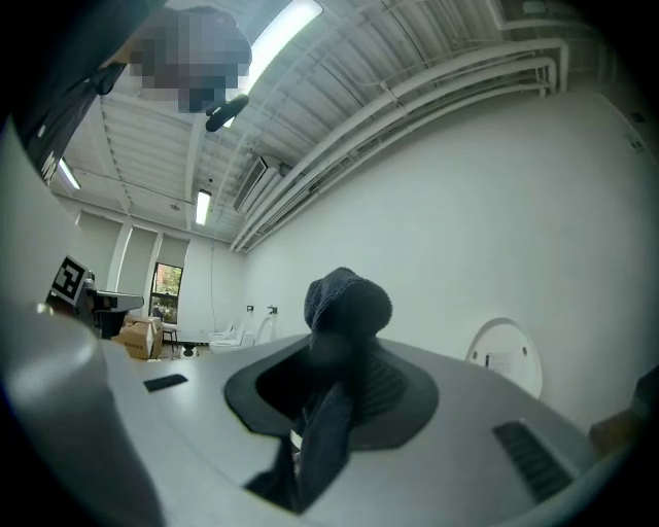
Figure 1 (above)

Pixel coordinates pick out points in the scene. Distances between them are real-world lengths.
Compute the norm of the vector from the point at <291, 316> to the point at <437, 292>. Roughly 162 cm.
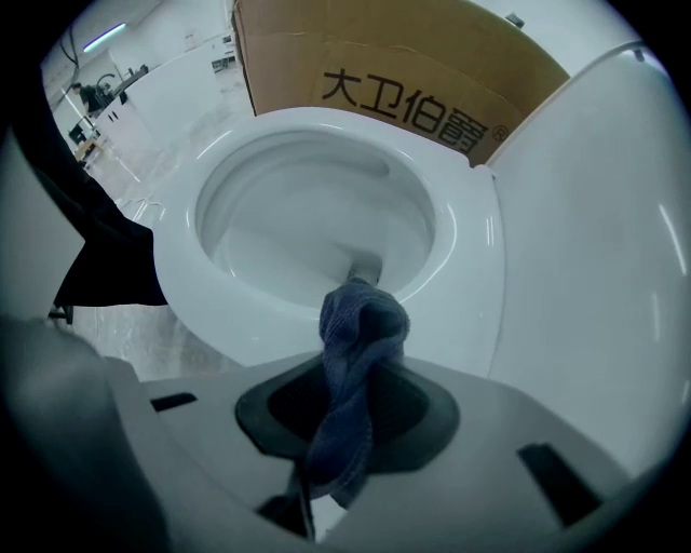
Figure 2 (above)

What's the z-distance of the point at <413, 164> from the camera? Roughly 20 cm.
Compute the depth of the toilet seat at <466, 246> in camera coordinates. Roughly 17 cm.
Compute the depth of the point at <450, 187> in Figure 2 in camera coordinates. Roughly 19 cm.
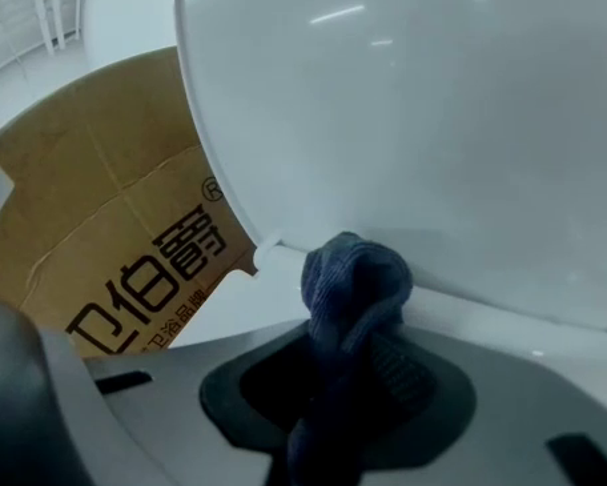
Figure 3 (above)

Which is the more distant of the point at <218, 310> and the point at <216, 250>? The point at <216, 250>.
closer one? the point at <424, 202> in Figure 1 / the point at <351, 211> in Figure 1 The point at <424, 202> in Figure 1.
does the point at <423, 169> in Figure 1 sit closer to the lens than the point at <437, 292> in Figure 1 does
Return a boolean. False
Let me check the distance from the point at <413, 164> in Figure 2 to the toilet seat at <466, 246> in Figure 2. Roughly 14 cm.
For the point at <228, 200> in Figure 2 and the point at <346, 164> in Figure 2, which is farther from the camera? The point at <346, 164> in Figure 2.
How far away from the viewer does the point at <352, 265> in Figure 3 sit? Roughly 9 cm.
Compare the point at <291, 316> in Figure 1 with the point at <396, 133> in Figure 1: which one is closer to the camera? The point at <396, 133> in Figure 1.
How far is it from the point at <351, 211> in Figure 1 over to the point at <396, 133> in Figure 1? Roughly 84 cm.
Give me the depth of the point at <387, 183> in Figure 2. Roughly 29 cm.
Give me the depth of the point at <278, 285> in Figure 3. Roughly 18 cm.
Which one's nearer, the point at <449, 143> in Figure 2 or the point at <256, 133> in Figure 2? The point at <256, 133> in Figure 2.
